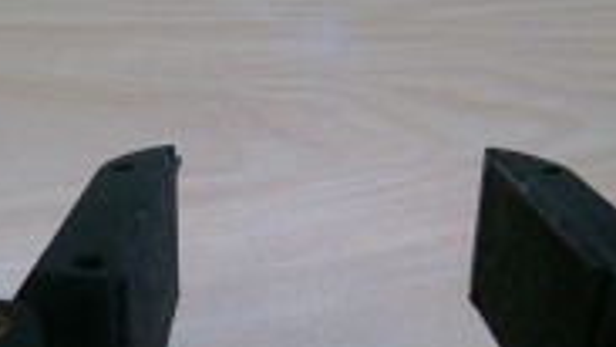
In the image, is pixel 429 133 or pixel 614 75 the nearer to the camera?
pixel 429 133

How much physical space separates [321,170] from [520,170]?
0.380ft

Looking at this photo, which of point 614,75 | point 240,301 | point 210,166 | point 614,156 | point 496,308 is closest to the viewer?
point 496,308

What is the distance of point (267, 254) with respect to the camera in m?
0.196

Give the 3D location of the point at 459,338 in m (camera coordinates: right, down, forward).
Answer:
(0.041, 0.045, 0.196)

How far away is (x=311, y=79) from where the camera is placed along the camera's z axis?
0.790 feet

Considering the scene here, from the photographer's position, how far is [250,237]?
0.198 m

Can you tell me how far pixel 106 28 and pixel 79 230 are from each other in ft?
0.518

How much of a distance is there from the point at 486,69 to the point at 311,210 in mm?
99

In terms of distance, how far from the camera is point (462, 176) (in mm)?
232

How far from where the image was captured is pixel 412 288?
0.663ft

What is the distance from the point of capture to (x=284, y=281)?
0.193 m

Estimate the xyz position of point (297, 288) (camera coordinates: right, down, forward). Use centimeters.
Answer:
(-0.3, 3.0, 19.2)

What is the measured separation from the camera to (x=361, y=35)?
26.0 centimetres

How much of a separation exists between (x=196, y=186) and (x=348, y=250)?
4.6cm

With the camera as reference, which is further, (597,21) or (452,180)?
(597,21)

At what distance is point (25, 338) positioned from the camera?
0.070 metres

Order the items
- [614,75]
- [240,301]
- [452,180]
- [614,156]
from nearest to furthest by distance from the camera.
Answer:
[240,301] → [452,180] → [614,156] → [614,75]

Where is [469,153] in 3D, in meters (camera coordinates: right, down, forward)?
(0.052, -0.006, 0.239)

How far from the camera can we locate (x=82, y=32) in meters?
0.227

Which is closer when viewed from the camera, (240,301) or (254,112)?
(240,301)
